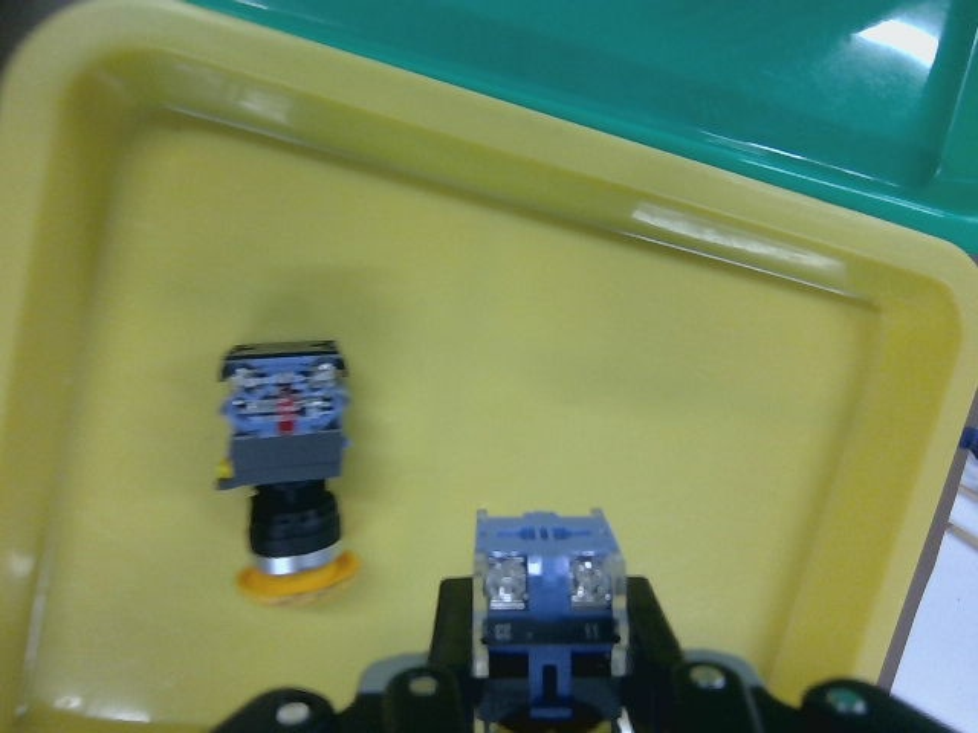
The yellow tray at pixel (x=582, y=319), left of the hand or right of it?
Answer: right
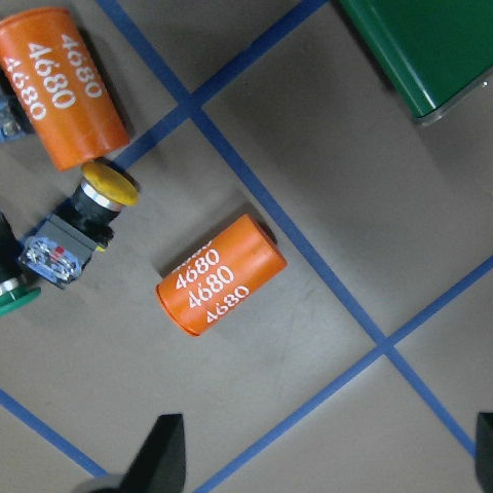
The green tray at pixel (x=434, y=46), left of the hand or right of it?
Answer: right
